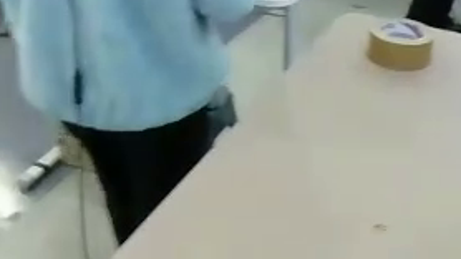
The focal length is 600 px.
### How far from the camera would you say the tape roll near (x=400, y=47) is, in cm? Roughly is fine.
about 94 cm

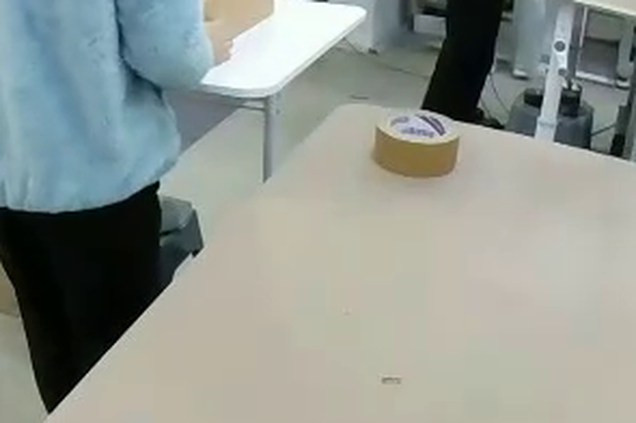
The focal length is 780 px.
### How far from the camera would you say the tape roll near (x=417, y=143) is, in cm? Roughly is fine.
about 93 cm

